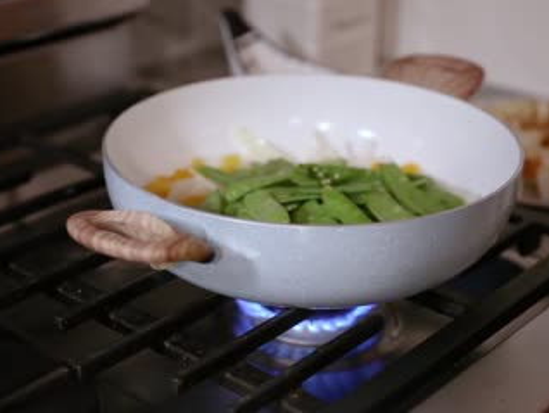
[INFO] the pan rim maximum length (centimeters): 27.5
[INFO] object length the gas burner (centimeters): 9.1
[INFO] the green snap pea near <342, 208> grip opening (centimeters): 1.6
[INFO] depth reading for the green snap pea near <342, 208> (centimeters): 100.1
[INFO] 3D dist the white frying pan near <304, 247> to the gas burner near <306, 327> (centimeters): 12.2
